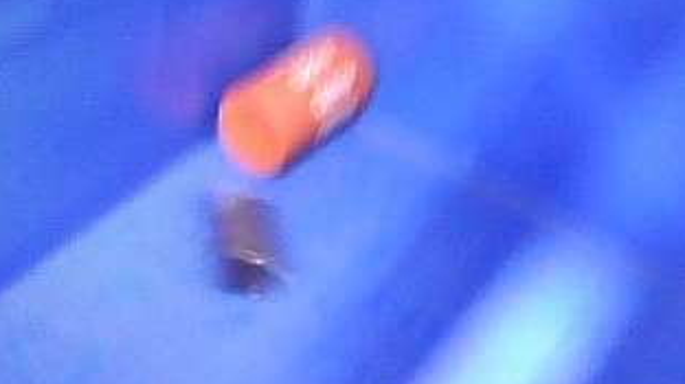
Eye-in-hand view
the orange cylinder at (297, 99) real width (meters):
0.049
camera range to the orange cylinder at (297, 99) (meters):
0.558
